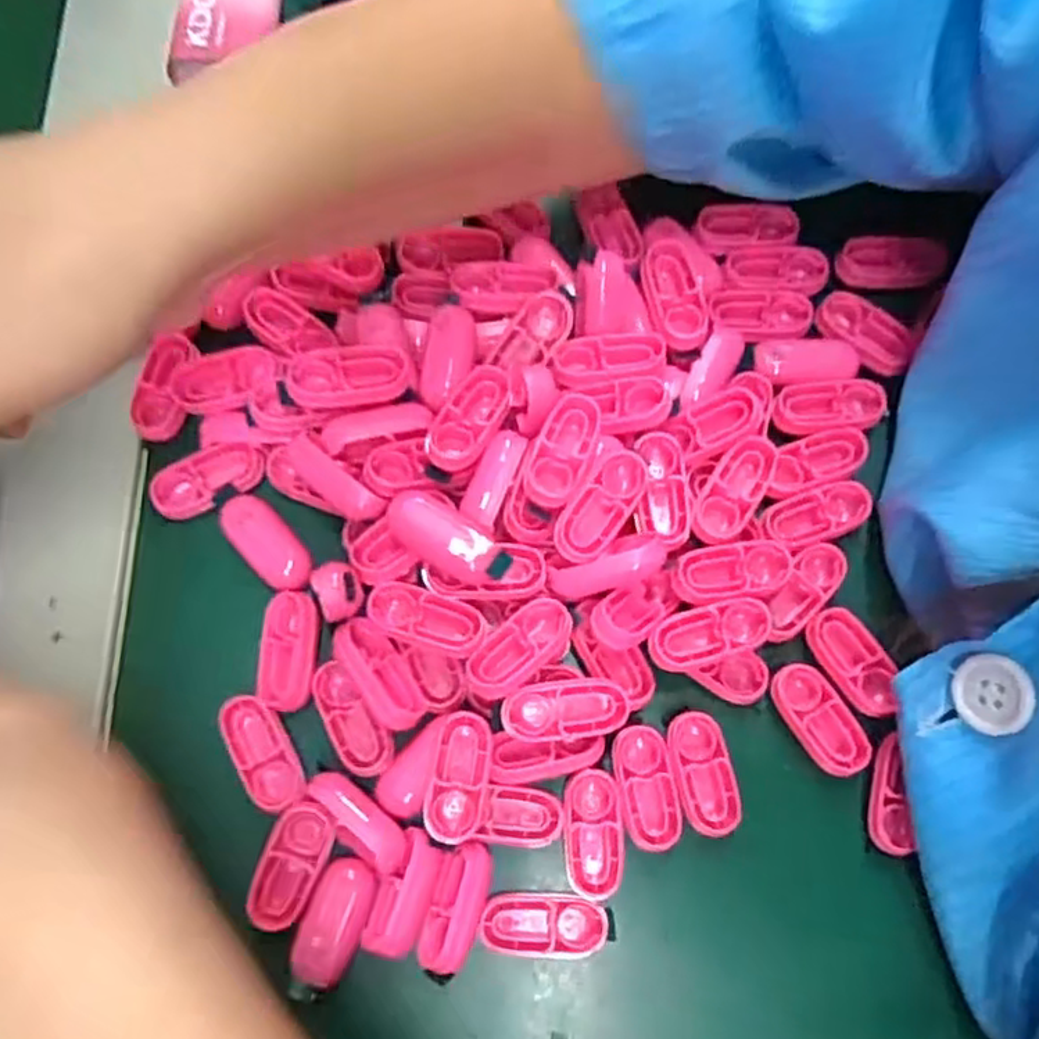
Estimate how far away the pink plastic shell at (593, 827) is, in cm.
23.6
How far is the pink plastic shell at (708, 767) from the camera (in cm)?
23.8
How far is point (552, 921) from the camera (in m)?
0.225
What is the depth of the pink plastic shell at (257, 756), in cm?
23.9
